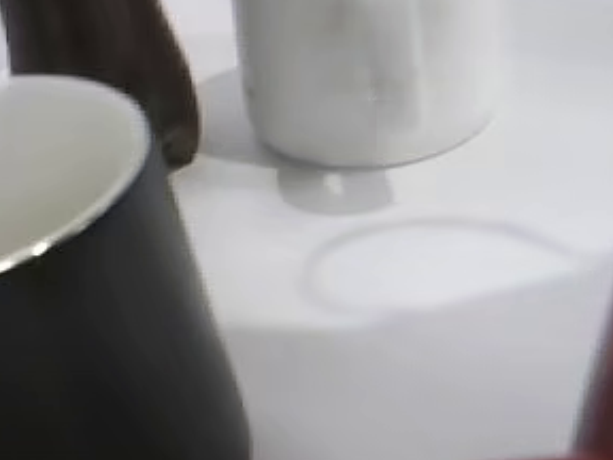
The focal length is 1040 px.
distance camera the spot at pixel [382, 305]
I need it in inches. Number only. Answer: 11.1
If you measured straight from the white mug at pixel [371, 7] to the spot at pixel [179, 248] with a ruler, what would you get in inches? Number only. Not visible? Then just say "NOT_FOUND". Answer: 4.9
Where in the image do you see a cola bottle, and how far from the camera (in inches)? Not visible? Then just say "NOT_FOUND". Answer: NOT_FOUND
Given the spot at pixel [179, 79] and the spot at pixel [484, 356], return the one closer to the camera. Answer: spot at pixel [484, 356]
